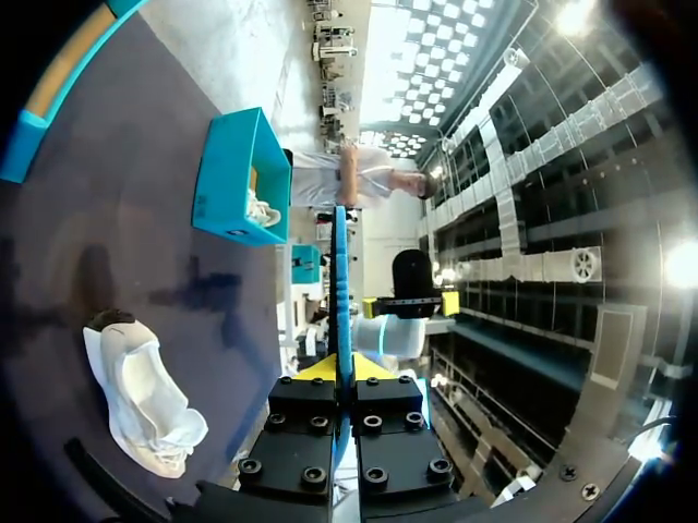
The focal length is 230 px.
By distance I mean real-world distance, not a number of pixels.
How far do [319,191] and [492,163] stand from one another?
4824 millimetres

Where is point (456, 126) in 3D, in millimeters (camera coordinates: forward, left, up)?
(5633, -3405, 4360)

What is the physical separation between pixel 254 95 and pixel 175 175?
2.853 m

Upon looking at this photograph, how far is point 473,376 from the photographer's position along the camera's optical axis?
16.259 feet

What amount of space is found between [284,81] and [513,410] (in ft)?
26.388

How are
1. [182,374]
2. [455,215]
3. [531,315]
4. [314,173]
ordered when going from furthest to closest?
[455,215], [531,315], [314,173], [182,374]

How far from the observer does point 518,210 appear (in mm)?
3712

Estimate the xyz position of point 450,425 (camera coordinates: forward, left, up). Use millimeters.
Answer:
(5048, -3028, -4630)

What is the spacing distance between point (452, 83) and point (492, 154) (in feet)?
8.632

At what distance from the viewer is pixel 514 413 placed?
316.7cm

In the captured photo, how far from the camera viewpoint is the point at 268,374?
0.880 m

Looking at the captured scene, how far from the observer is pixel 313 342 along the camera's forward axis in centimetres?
410.1

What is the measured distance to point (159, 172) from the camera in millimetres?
289

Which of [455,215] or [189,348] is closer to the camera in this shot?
[189,348]

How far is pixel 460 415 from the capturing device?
497.4 centimetres

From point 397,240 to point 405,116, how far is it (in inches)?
167.41

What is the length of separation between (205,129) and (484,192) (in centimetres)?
574.3

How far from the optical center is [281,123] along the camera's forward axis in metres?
3.377

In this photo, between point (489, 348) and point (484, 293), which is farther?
point (484, 293)

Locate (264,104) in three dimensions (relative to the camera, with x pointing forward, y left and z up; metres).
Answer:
(2.528, 1.174, 2.316)

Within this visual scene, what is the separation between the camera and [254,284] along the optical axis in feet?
2.646

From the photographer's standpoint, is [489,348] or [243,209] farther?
[489,348]

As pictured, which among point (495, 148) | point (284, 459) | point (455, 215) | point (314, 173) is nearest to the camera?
point (284, 459)
